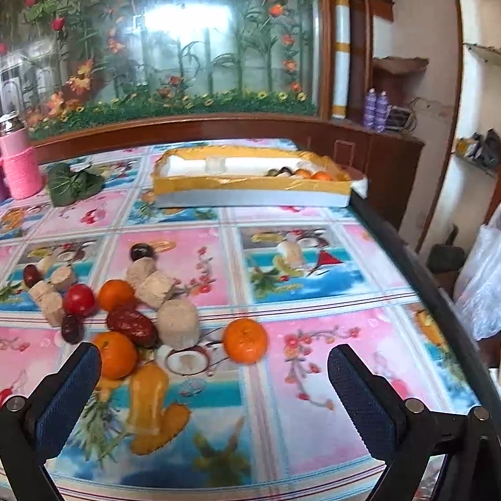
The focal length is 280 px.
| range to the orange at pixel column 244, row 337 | 18.5 cm. |
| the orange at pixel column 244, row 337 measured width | 3.2 cm. |
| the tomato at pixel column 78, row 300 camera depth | 21.8 cm. |
